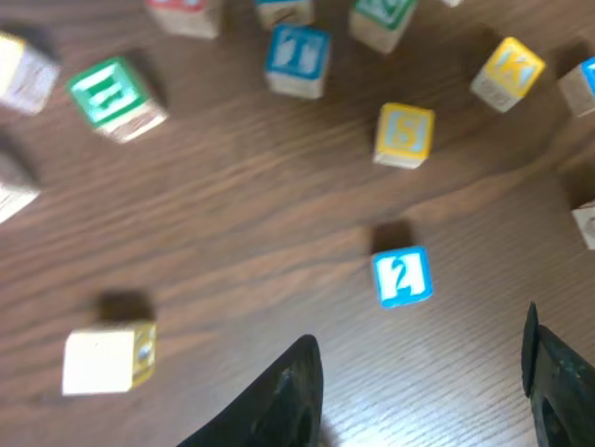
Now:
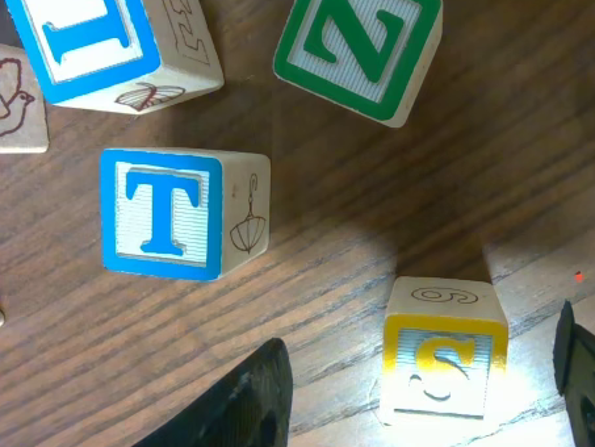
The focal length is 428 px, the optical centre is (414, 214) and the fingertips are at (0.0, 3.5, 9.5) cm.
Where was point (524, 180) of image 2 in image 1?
[438, 84]
